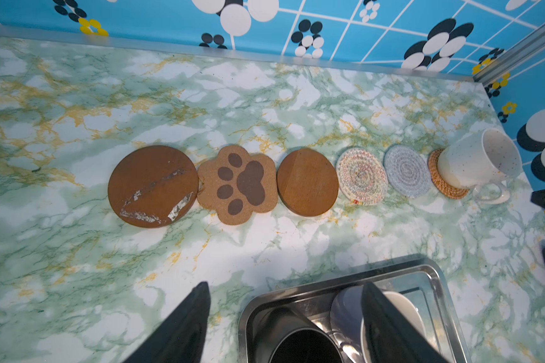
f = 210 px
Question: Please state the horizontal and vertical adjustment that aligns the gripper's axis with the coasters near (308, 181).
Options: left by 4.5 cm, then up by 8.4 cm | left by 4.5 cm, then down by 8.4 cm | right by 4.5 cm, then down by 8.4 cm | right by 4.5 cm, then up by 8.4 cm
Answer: right by 4.5 cm, then down by 8.4 cm

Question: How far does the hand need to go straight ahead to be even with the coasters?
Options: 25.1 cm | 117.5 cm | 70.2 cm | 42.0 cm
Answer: 25.1 cm

